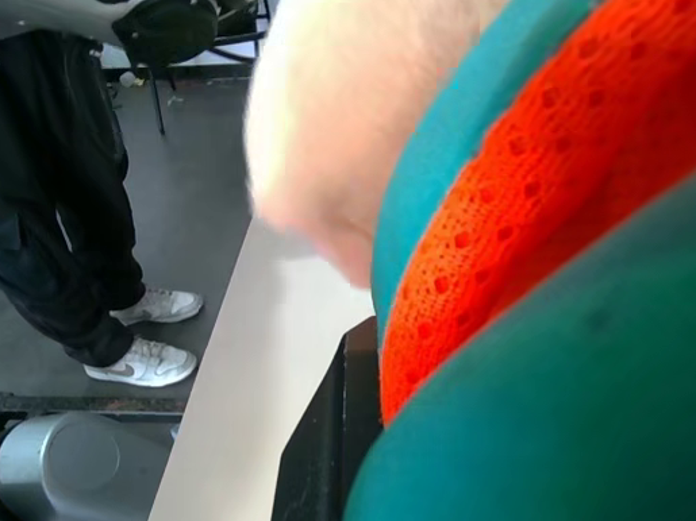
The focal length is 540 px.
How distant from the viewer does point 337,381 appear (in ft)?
0.251

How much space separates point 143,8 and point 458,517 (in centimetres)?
31.9

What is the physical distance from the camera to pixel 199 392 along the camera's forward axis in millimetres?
322

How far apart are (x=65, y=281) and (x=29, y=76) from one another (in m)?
0.326

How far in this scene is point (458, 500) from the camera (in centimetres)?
6.1

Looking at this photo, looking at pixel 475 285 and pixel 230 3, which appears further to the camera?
pixel 230 3

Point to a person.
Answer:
[33, 190]

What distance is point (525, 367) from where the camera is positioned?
62mm

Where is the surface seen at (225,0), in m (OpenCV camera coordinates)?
(-0.074, -0.157, 0.327)

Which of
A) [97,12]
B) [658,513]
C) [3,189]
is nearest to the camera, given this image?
[658,513]

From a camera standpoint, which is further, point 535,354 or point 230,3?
point 230,3

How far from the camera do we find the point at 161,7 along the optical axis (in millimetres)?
303

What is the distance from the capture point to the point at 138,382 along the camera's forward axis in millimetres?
1000

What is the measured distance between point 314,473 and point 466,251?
3.4 centimetres

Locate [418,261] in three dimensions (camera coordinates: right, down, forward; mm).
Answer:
(9, 0, 66)

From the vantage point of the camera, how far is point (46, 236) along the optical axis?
34.37 inches

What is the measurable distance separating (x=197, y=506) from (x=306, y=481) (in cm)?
23.2

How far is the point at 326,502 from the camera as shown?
0.067 m
